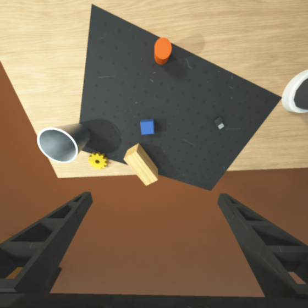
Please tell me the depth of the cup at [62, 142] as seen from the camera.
about 31.9 cm
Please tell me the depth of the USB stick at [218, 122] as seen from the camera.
about 32.0 cm
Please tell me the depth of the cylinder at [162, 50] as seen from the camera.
about 21.9 cm
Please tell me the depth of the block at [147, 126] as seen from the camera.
about 30.5 cm
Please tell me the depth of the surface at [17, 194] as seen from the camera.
about 129.5 cm
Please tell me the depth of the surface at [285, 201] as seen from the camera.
about 131.1 cm
